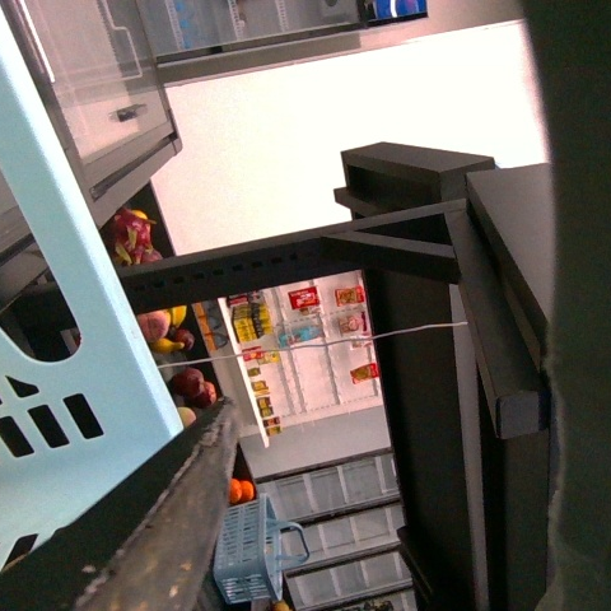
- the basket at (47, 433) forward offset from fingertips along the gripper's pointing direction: 9 centimeters.
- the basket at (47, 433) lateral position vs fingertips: Left: 15 centimeters.
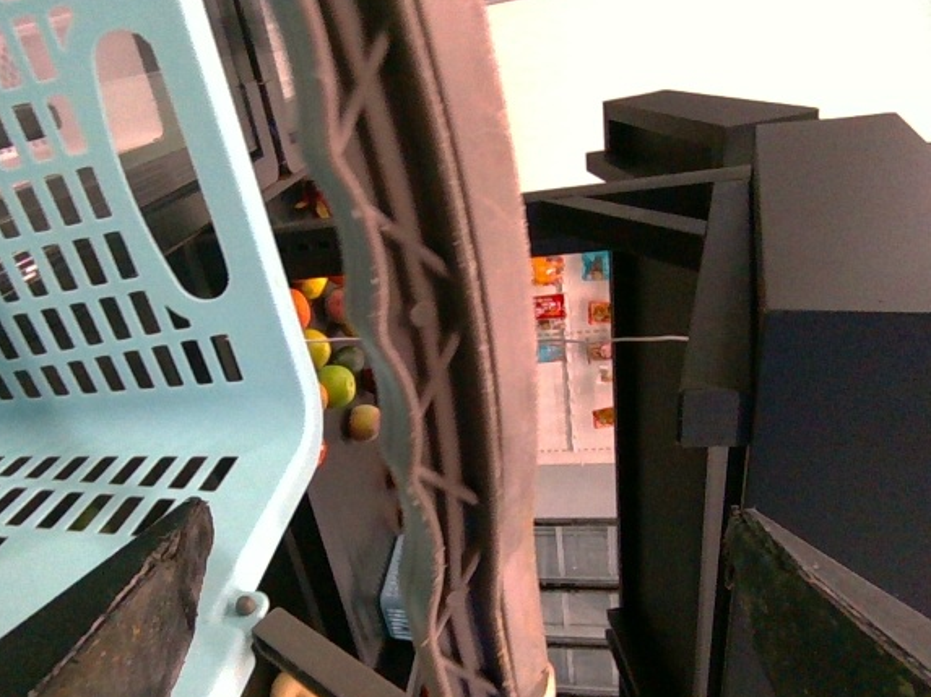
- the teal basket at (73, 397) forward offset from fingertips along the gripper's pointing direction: 20 centimeters.
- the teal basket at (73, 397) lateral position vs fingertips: Left: 17 centimeters.
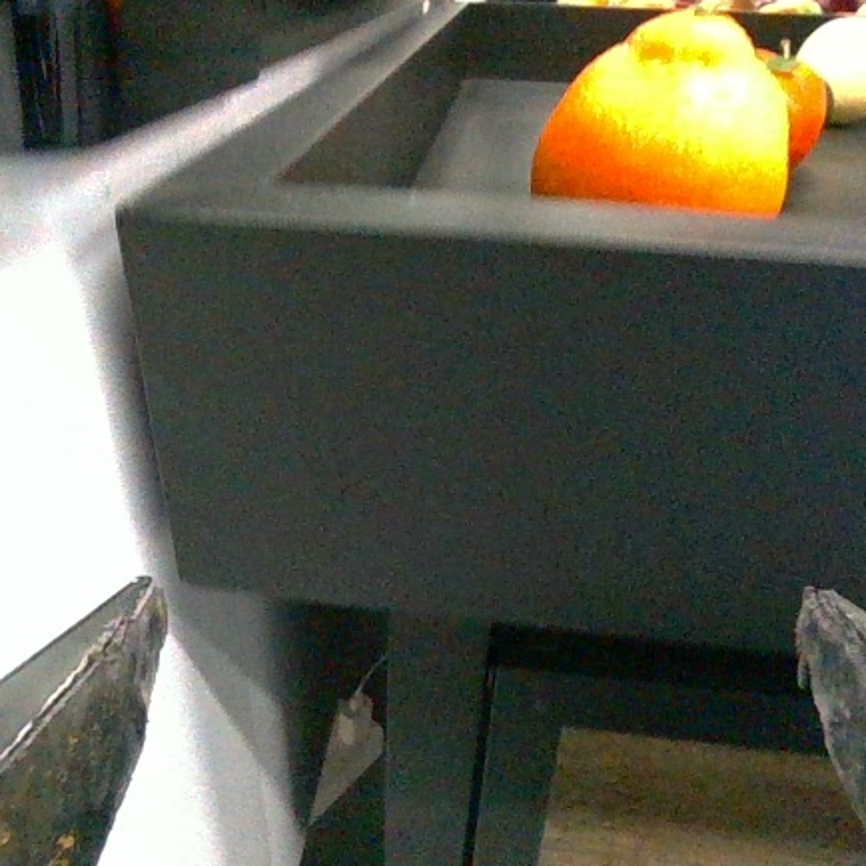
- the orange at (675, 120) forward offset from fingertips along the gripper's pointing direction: 19 centimeters.
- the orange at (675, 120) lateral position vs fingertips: Right: 7 centimeters.
